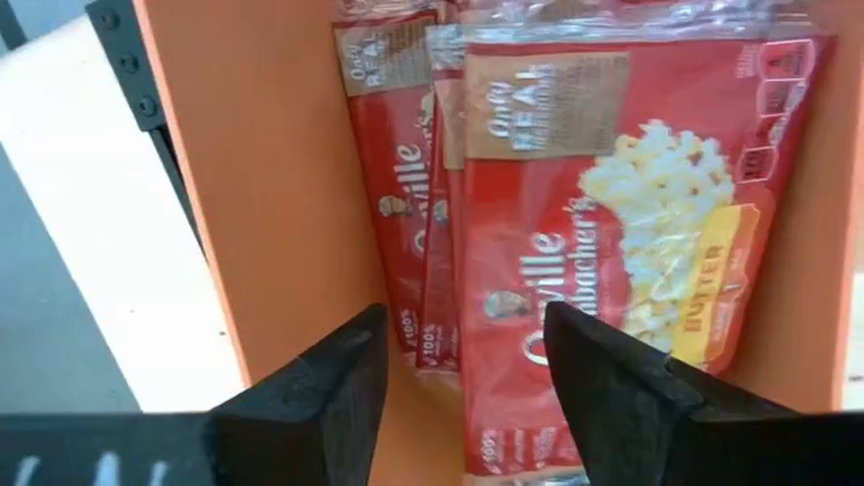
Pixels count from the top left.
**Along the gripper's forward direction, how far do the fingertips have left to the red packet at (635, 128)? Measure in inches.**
Approximately 1.8 in

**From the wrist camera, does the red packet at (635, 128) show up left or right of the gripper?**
Right

